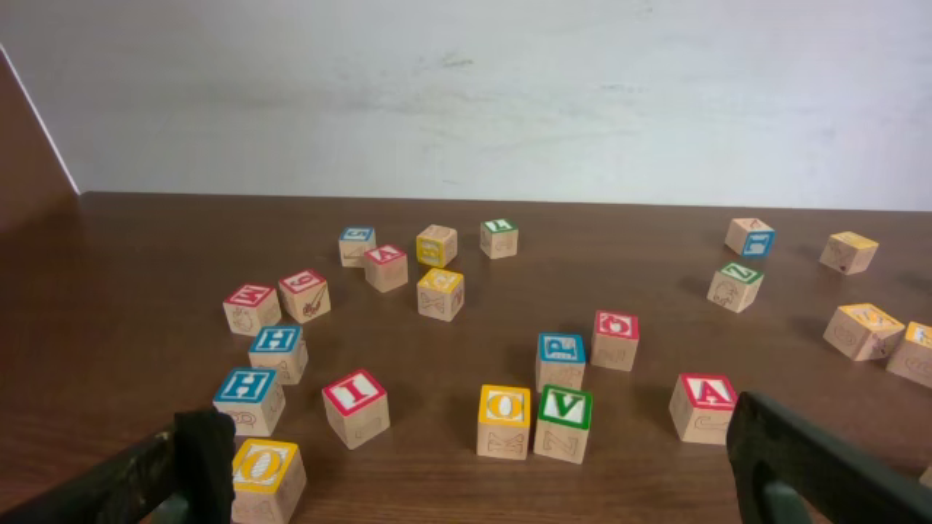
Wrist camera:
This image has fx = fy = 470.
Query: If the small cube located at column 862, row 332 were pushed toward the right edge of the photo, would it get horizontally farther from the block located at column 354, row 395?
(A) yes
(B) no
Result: (A) yes
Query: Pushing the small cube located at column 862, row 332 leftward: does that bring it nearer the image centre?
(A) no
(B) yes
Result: (B) yes
